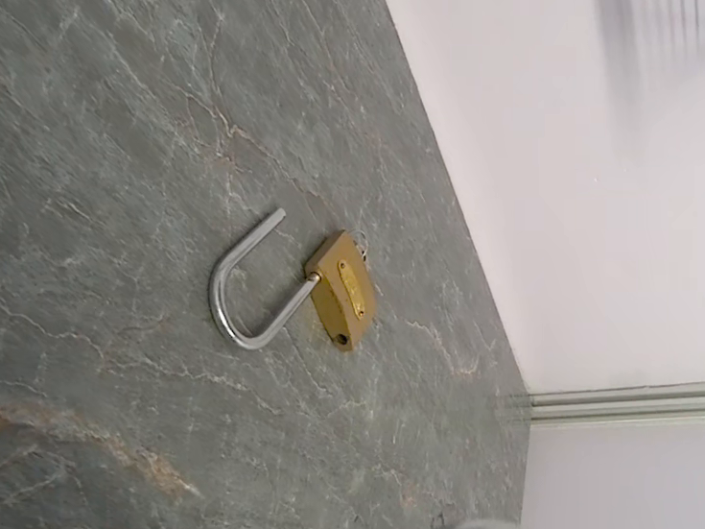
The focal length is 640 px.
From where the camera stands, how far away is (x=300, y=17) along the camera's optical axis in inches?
17.05

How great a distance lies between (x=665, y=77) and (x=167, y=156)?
1.492ft

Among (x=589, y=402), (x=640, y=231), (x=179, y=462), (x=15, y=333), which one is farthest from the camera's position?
(x=589, y=402)

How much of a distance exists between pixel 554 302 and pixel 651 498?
0.265 meters

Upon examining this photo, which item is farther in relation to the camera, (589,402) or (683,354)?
(589,402)

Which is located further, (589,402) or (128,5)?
(589,402)

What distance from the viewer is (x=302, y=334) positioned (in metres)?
0.383

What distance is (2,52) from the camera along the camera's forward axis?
254 millimetres

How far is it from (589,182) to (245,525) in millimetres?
490

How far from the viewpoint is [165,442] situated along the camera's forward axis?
0.282 metres

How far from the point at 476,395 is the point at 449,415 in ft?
0.259

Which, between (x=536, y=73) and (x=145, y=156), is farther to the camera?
(x=536, y=73)

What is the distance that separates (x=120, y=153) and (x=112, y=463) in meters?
0.116

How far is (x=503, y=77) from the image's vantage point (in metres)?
0.606

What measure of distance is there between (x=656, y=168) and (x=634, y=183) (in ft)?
0.084

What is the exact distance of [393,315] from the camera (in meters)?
0.494

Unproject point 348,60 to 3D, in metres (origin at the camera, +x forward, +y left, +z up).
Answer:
(0.486, -0.003, 0.129)

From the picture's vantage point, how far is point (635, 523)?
2.381 feet

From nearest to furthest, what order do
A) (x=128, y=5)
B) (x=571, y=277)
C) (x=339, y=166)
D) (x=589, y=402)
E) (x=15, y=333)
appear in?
(x=15, y=333), (x=128, y=5), (x=339, y=166), (x=571, y=277), (x=589, y=402)

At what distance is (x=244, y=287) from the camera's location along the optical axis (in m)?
0.345

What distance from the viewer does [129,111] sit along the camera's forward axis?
0.298 m

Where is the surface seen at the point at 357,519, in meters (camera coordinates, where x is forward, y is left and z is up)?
(0.406, -0.005, -0.155)

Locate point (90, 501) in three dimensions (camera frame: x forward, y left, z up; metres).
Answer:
(0.248, 0.094, -0.083)
